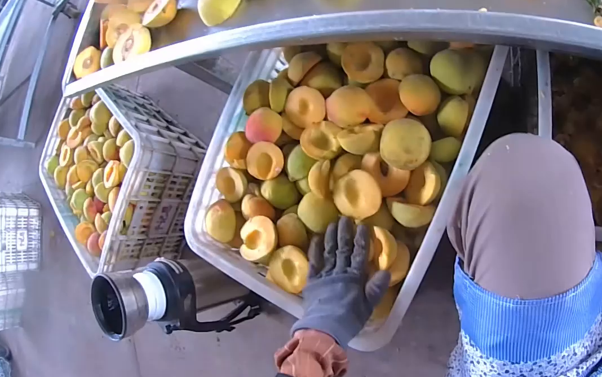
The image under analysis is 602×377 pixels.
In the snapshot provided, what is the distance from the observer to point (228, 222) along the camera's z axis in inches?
20.34

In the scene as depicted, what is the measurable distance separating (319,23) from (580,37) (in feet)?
0.698

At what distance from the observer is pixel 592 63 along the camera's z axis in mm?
472

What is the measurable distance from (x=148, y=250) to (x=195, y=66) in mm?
497

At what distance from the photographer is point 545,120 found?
1.086 feet

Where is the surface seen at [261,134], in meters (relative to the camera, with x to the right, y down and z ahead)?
(-0.059, -0.080, 0.509)

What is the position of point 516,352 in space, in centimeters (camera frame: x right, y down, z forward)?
(18.0, 14.1, 22.9)

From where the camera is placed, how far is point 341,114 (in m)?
0.457

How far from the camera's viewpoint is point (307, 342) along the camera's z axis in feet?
1.067

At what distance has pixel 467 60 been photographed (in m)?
0.386

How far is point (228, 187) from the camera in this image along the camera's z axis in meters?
0.537

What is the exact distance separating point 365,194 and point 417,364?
0.455 meters

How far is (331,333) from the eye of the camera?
1.158ft

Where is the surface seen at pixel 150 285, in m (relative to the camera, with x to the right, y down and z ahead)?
(-0.252, 0.151, 0.514)

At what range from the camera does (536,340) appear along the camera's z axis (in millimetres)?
218

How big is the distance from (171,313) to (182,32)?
17.17 inches
